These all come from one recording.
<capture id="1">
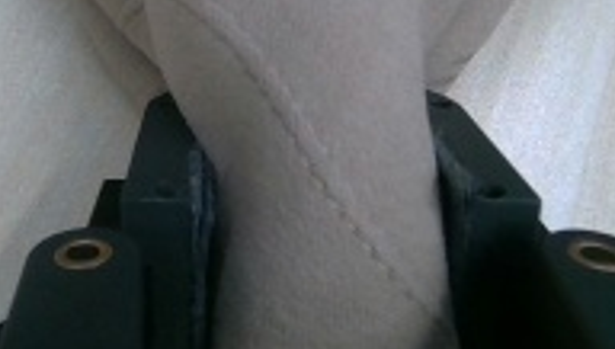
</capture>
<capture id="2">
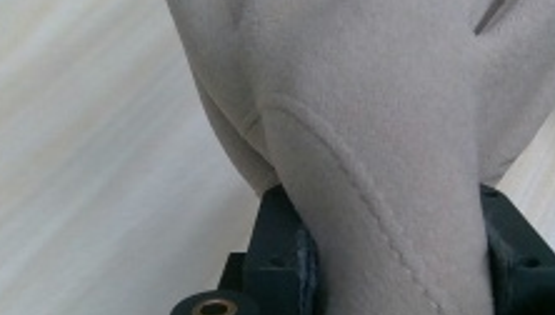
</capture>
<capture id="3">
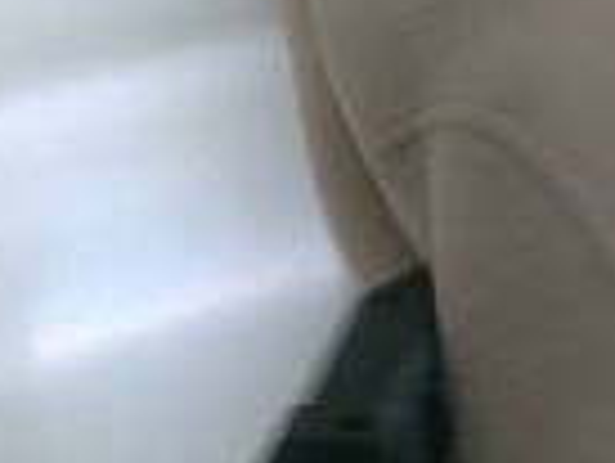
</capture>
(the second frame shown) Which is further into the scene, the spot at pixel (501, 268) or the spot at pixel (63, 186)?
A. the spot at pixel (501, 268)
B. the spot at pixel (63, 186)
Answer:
B
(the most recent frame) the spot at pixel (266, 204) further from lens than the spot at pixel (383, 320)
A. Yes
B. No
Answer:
A
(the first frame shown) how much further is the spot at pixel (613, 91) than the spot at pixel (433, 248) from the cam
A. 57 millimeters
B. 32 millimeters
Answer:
A
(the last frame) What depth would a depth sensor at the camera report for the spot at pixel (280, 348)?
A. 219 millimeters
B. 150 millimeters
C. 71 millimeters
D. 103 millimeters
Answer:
B
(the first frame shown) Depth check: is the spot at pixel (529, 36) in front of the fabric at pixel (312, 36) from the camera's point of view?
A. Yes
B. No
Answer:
B
